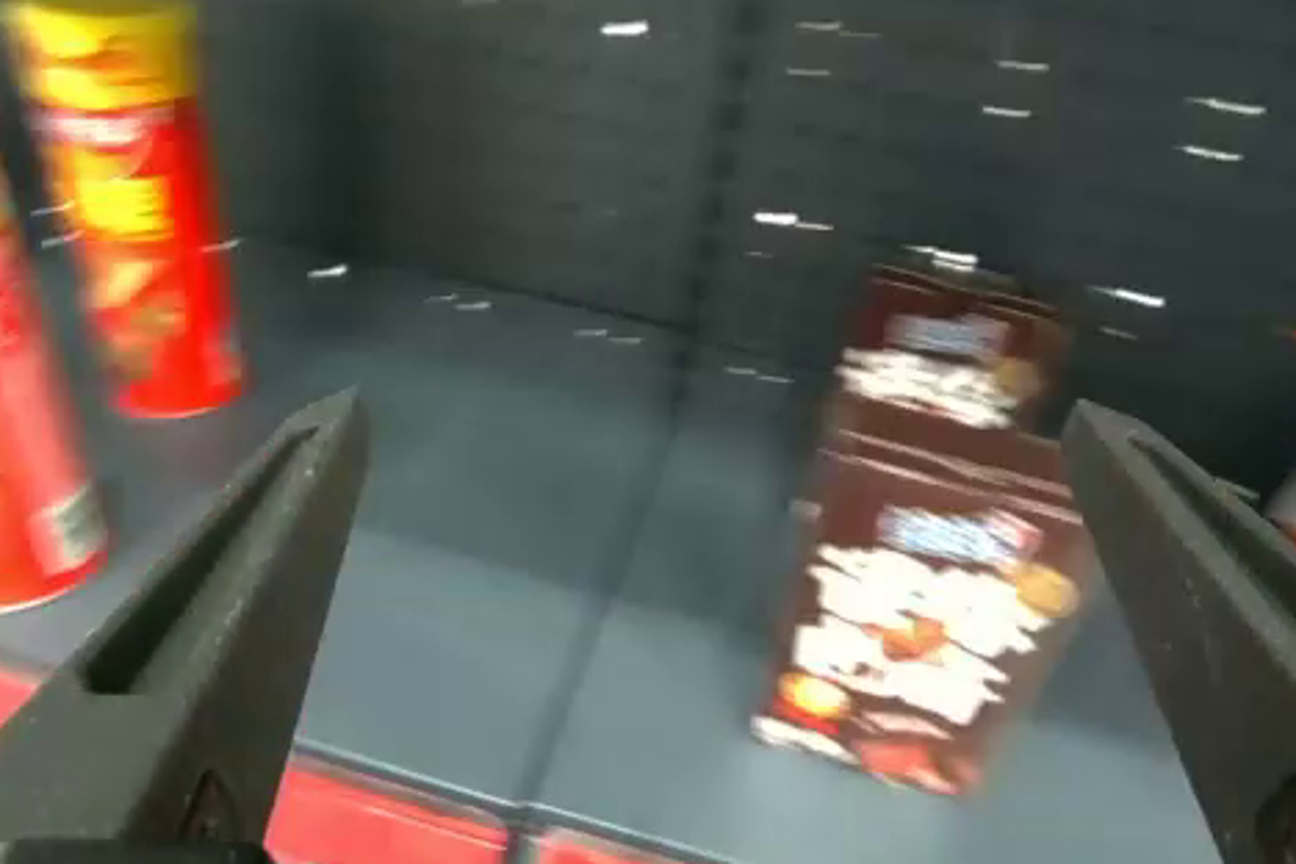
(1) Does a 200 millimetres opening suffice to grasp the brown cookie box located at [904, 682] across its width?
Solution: Yes.
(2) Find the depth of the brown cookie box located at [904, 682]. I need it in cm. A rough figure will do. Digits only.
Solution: 34
